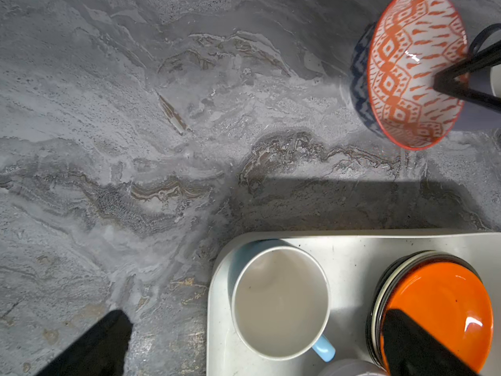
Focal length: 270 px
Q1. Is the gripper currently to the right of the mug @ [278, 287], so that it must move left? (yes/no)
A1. No.

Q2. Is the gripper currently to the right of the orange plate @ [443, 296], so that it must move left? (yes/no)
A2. No.

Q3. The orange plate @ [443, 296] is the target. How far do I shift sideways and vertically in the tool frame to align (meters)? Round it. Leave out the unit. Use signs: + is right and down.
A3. (0.23, 0.18)

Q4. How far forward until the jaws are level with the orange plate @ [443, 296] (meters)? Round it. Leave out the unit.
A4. 0.16

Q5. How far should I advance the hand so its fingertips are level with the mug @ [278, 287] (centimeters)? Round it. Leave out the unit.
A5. 15

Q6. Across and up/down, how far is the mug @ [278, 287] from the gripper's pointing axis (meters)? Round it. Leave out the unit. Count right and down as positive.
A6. (0.03, 0.15)

